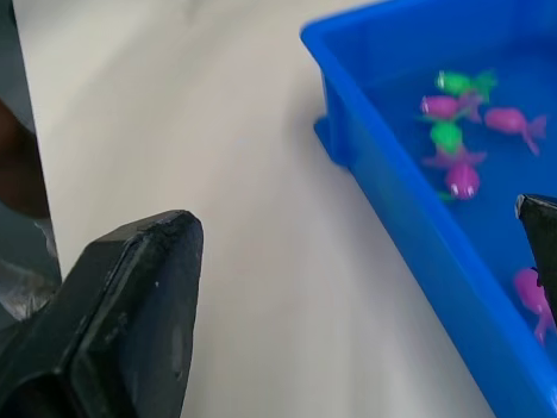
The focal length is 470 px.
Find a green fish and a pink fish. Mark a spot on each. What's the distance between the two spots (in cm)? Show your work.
Green fish: at (451, 81), depth ≈ 29.6 cm
Pink fish: at (509, 122), depth ≈ 27.7 cm
Difference in the image plane ≈ 4.1 cm
Depth difference = 29.6 − 27.7 = 1.9 cm
Distance = √(difference in the image plane² + depth difference²) = √(4.1² + 1.9²) = 4.5 cm
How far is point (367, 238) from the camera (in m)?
0.274
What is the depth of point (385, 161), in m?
0.208
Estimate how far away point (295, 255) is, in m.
0.275
